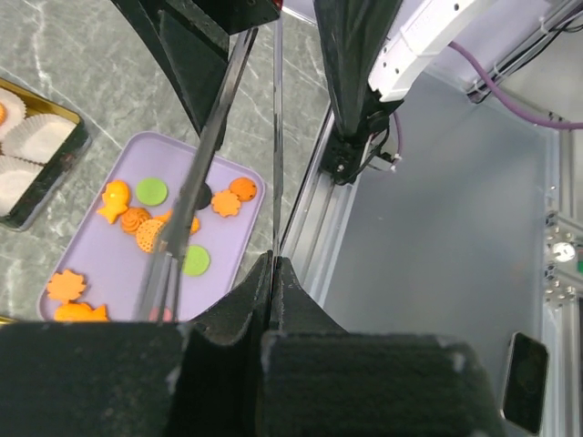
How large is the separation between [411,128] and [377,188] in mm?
170

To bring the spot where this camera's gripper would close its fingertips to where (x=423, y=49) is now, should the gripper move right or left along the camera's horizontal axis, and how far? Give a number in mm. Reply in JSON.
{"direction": "right", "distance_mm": 170}

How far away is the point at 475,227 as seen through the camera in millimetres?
677

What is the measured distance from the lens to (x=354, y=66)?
0.151 meters

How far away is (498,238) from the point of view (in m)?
0.684

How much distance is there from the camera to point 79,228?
1.560 feet

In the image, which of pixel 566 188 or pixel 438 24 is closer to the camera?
pixel 438 24

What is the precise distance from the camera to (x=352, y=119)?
16.0cm

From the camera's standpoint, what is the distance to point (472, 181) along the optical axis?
715mm

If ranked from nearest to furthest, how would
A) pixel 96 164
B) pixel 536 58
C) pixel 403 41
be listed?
pixel 403 41 < pixel 96 164 < pixel 536 58

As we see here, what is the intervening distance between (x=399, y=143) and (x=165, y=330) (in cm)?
69.8

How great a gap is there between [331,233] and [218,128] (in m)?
0.405

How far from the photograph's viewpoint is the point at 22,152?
486mm

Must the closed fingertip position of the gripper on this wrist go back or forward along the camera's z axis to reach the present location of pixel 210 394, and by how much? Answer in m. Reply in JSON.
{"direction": "back", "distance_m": 0.102}

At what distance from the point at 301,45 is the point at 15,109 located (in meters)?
0.503

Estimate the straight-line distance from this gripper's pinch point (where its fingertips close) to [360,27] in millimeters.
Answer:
108

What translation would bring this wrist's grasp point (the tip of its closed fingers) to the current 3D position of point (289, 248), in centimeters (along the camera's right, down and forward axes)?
(0.4, 2.6, 41.1)

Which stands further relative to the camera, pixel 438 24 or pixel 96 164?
pixel 96 164

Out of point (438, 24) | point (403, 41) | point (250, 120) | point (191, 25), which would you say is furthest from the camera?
point (250, 120)

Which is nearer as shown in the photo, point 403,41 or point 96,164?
point 403,41

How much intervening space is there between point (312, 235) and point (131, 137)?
0.317 meters

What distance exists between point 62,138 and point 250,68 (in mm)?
336

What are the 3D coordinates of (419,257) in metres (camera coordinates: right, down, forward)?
(0.225, 0.063, 0.620)

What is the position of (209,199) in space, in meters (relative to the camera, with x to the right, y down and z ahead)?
(-0.122, -0.032, 0.539)

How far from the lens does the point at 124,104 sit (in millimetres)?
565

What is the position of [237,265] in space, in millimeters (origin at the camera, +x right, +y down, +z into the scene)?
(-77, 65, 518)

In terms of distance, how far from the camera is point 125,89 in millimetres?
574
